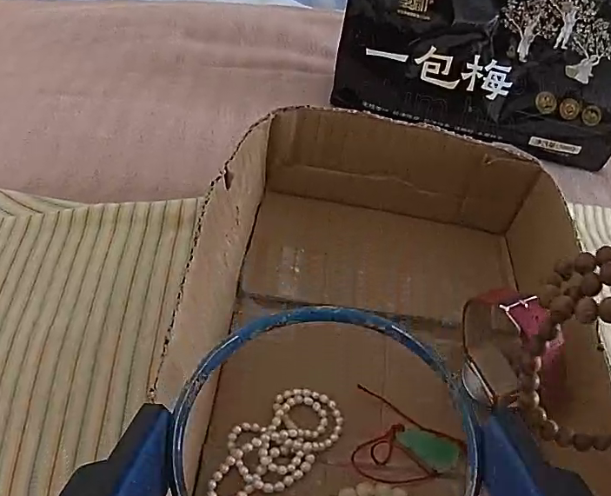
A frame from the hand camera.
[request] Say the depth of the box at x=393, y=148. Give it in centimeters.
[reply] About 30cm.
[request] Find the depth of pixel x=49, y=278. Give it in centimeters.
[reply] Close to 26cm.
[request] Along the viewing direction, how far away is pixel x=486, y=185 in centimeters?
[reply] Close to 30cm.
